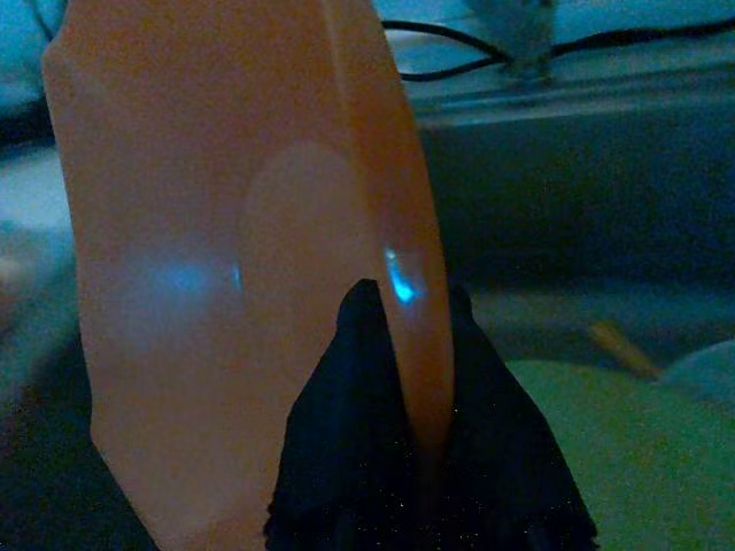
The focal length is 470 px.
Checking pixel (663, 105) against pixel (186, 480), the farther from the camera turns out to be pixel (663, 105).
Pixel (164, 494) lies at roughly 6.5 in from the camera.
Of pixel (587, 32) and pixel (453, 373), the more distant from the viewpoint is pixel (587, 32).
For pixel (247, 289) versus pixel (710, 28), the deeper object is pixel (710, 28).
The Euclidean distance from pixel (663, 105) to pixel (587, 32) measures 3.2 in.
